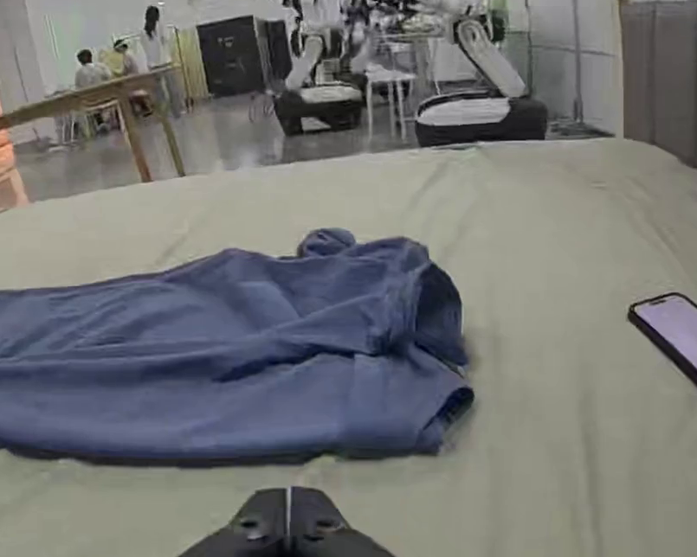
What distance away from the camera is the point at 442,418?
35.0cm

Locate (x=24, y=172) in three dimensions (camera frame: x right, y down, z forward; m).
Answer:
(-3.947, -1.343, 5.069)

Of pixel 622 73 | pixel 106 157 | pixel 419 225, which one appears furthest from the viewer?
pixel 106 157

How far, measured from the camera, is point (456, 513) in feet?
0.915

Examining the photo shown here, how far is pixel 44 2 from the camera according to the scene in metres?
5.624

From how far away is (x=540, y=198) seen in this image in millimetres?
755

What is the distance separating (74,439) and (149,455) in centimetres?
6.7

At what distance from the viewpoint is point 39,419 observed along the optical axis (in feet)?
1.157

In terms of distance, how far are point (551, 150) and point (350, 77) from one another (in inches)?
147.61

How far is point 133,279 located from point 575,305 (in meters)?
0.541

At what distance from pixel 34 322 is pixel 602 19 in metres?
3.329

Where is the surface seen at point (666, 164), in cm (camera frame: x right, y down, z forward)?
(64.6, -22.7, 85.2)

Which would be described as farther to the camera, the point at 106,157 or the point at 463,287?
the point at 106,157

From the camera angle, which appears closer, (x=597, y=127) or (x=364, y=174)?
(x=364, y=174)

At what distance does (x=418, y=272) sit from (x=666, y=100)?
86.6 cm

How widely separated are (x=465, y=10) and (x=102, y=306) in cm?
228.3

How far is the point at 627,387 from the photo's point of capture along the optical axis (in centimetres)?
36.0

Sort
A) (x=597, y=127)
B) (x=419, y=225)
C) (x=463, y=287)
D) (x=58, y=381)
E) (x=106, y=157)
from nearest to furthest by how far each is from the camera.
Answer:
(x=58, y=381) < (x=463, y=287) < (x=419, y=225) < (x=597, y=127) < (x=106, y=157)

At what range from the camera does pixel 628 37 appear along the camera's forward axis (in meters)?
0.975

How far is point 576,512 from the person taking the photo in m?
0.266

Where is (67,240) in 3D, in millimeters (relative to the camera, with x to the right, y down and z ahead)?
(-535, -75, 836)

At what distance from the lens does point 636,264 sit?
53.6cm

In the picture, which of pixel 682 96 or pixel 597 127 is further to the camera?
pixel 597 127
